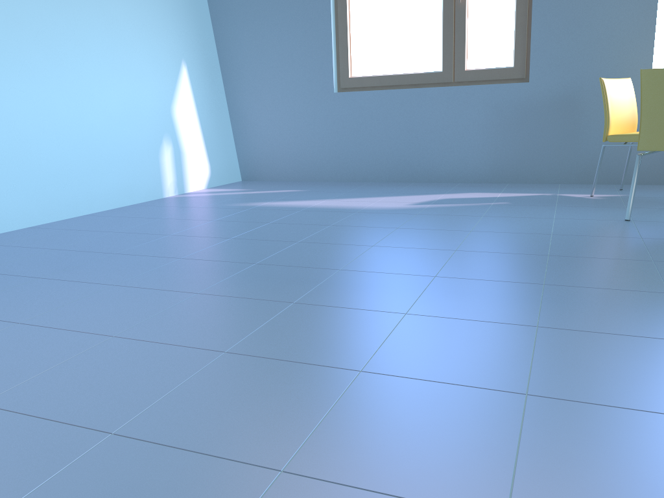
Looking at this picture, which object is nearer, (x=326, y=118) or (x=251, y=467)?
(x=251, y=467)

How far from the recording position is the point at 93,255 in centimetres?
249

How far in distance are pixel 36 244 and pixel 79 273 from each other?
74 centimetres

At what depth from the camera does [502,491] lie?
867mm

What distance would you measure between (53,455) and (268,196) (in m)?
3.16

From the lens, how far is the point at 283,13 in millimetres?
4594

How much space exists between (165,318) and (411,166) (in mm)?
3143

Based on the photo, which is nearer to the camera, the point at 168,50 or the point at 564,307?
the point at 564,307

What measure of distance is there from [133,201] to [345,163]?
5.56 feet

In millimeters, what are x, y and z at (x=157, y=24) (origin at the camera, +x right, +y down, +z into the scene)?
(-1278, -1643, 4204)

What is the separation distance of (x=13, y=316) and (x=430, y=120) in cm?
333

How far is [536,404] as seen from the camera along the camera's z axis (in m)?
1.12

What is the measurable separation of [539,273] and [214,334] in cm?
112

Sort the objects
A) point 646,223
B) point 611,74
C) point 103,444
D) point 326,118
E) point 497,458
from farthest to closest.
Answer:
point 326,118, point 611,74, point 646,223, point 103,444, point 497,458

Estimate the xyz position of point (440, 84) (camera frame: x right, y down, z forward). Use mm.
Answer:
(819, -1239, 4335)

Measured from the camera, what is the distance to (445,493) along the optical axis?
0.87 metres

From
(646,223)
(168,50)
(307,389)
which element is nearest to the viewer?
(307,389)

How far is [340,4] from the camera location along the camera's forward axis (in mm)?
4462

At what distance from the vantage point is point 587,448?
0.97 m

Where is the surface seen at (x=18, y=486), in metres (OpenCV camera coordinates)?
(-0.51, 0.38, 0.93)

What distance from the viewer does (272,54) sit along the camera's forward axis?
471 cm

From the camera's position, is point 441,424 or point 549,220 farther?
point 549,220

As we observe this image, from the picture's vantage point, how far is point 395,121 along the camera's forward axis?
4451 millimetres
